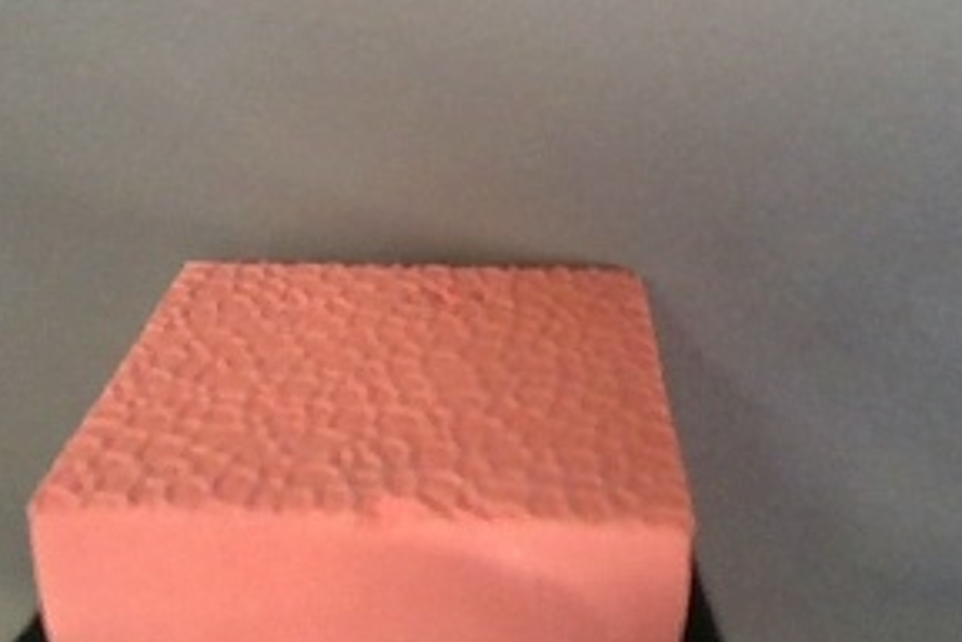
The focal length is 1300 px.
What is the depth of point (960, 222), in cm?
16.0
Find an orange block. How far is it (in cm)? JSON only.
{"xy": [362, 529], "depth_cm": 11.8}
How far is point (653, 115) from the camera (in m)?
0.161
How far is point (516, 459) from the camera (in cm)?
12.6
